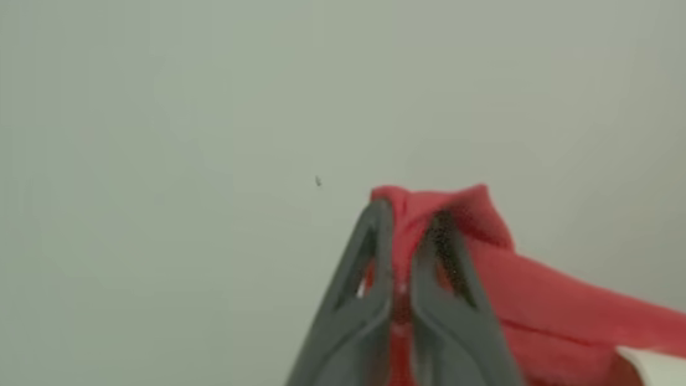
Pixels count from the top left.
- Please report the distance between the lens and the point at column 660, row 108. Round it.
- roughly 48 centimetres
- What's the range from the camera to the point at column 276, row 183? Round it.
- roughly 43 centimetres
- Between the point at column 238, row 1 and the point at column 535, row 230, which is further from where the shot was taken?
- the point at column 535, row 230
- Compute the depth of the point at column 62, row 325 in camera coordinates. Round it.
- roughly 43 centimetres
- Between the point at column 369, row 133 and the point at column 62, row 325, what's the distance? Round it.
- roughly 25 centimetres
